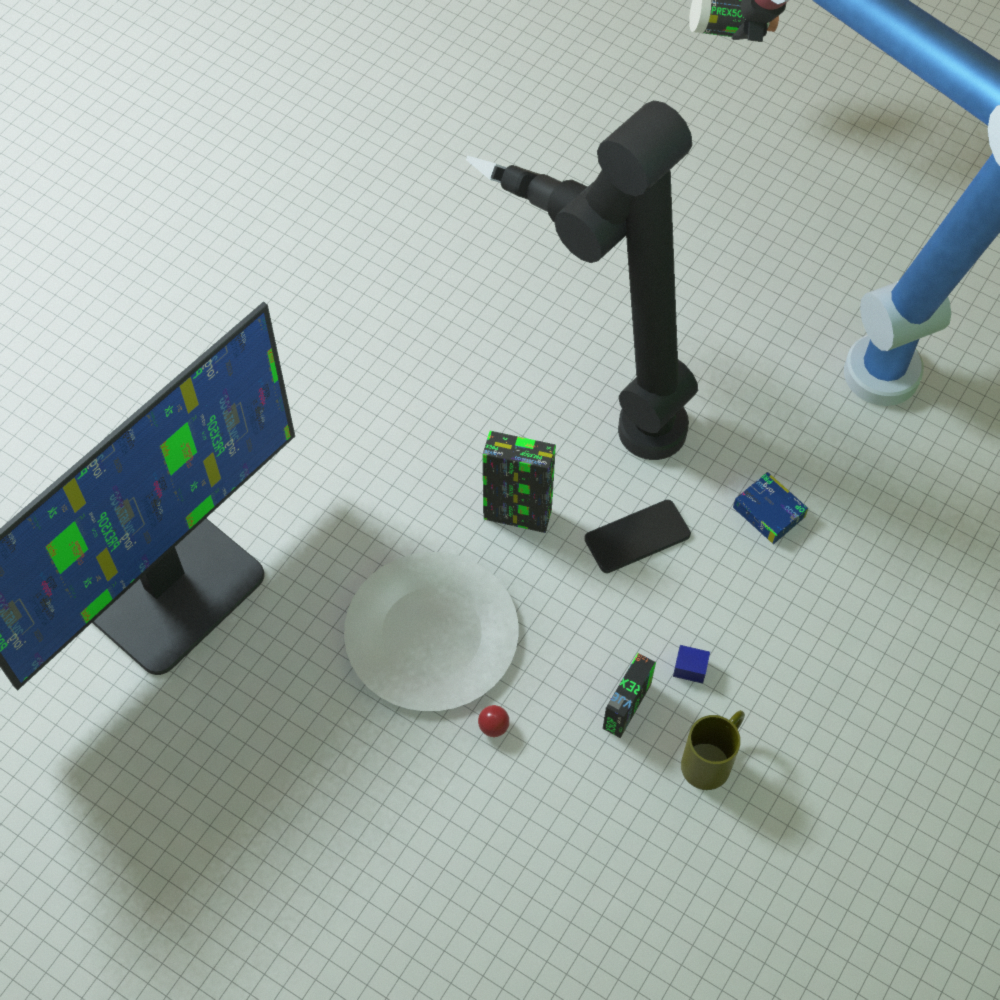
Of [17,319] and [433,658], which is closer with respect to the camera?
[433,658]

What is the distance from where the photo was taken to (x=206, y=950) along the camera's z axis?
2.046m

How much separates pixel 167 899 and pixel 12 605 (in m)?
0.434

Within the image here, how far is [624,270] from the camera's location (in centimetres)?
256.5

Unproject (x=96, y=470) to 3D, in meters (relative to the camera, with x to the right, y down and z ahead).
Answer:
(-0.481, -0.035, 1.928)

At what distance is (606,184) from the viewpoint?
197.6 cm

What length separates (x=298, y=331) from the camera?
2.507 meters

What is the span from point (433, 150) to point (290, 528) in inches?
28.99

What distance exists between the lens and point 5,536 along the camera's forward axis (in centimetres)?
186.1

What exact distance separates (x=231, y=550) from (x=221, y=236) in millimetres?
575

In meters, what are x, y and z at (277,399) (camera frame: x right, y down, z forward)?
(-0.300, -0.135, 2.177)

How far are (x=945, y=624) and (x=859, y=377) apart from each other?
401 millimetres

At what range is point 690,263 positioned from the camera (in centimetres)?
257.2

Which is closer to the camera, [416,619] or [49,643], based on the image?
[49,643]

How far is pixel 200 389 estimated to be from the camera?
6.577ft

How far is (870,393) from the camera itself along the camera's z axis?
7.943 ft

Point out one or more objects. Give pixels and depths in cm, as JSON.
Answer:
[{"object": "box", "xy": [770, 507], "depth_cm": 232.5}]

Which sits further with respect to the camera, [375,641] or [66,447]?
[66,447]
